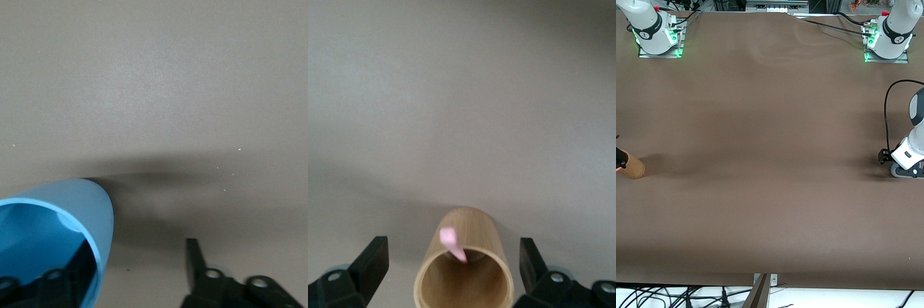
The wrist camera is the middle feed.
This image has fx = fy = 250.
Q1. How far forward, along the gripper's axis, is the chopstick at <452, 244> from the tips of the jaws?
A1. 0.043m

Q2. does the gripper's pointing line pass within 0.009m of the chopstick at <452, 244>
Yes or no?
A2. No

